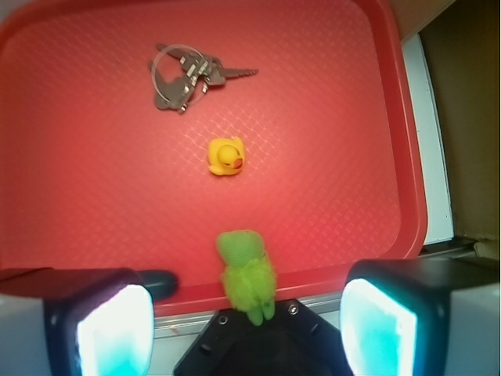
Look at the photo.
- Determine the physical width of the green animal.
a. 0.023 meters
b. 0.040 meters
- b. 0.040 meters
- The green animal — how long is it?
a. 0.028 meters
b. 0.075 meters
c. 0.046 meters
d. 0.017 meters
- b. 0.075 meters
